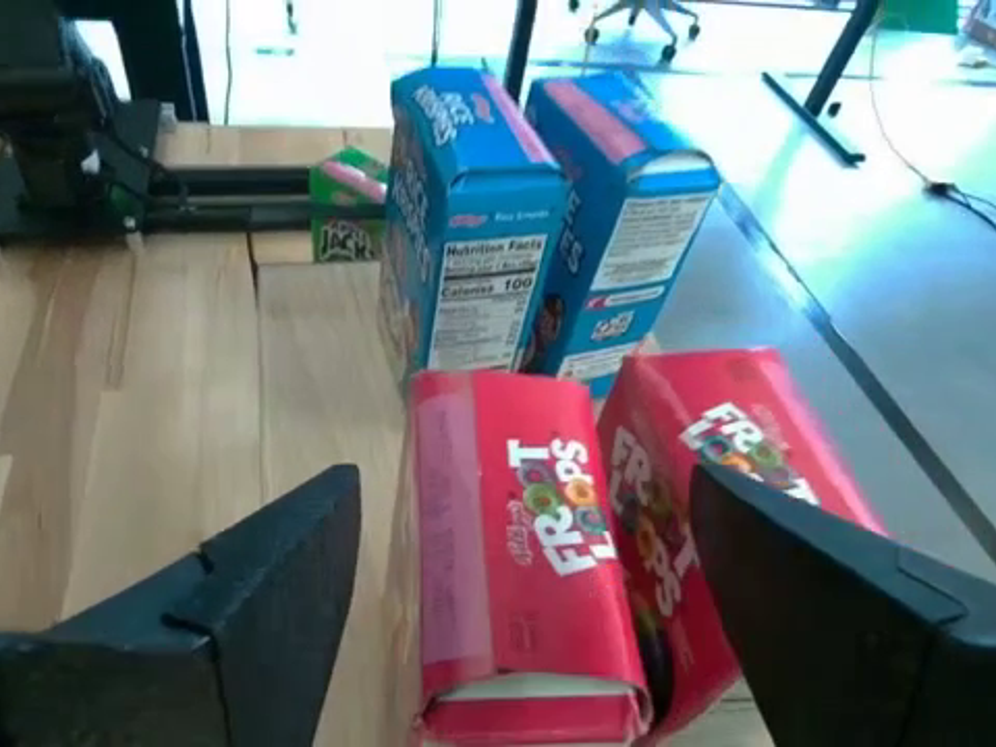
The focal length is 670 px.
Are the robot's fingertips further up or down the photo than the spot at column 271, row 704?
up
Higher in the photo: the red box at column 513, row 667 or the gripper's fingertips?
the gripper's fingertips
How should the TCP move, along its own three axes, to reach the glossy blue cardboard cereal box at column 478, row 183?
0.008 m left; 0.038 m up; 0.114 m forward
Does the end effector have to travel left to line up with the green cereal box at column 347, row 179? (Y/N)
Y
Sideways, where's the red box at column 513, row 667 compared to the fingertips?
0.004 m left
